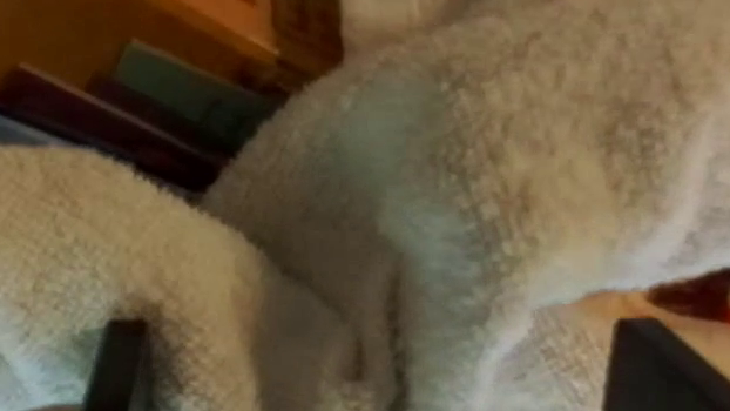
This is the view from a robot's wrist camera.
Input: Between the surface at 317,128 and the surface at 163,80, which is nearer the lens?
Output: the surface at 317,128
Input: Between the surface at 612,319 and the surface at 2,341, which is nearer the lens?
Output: the surface at 2,341
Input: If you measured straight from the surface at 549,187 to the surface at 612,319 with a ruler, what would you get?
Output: around 2.1 inches
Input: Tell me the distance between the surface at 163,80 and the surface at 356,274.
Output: around 2.5 inches
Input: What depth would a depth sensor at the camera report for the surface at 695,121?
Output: around 5.8 inches
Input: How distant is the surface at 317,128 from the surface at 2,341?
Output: around 2.7 inches
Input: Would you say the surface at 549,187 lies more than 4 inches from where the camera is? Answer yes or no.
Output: yes
